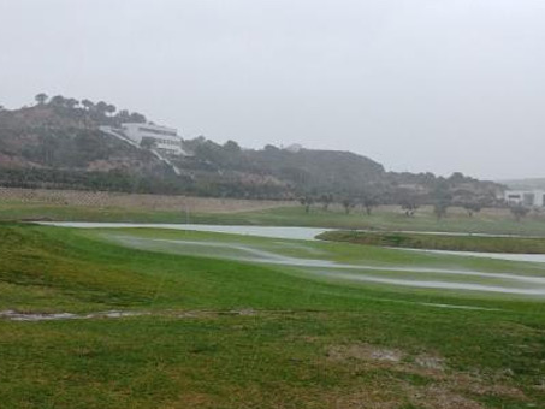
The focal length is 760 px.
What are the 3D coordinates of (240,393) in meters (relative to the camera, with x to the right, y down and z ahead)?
(-0.53, 3.09, 12.48)

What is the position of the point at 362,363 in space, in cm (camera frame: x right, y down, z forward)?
(183, 323, 1540)

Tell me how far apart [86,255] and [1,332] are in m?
22.4

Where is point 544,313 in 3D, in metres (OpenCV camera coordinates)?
(10.64, 4.26, 29.43)

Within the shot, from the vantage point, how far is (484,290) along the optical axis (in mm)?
36898

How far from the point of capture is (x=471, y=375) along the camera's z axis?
1532 centimetres

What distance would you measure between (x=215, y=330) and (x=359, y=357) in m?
3.75

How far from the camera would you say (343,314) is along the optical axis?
22.8 metres

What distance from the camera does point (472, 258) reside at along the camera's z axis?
60.5 meters

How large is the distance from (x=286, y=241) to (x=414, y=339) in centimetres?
5045

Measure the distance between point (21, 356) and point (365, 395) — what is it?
6.14 meters

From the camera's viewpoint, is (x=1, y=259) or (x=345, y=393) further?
(x=1, y=259)

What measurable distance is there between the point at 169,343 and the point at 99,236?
40.3 m

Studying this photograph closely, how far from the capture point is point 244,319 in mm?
20019

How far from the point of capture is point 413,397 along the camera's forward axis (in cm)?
1323

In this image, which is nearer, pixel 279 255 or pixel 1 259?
pixel 1 259

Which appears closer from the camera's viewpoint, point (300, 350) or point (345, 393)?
point (345, 393)

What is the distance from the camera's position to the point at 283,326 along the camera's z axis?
62.8 feet

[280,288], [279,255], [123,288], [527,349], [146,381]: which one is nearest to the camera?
[146,381]

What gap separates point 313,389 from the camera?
13.1 metres

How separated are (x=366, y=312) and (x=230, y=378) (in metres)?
11.5

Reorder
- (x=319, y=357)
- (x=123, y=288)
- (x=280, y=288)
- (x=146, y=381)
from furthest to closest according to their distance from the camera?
(x=280, y=288) → (x=123, y=288) → (x=319, y=357) → (x=146, y=381)

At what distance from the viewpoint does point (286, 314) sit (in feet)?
71.5
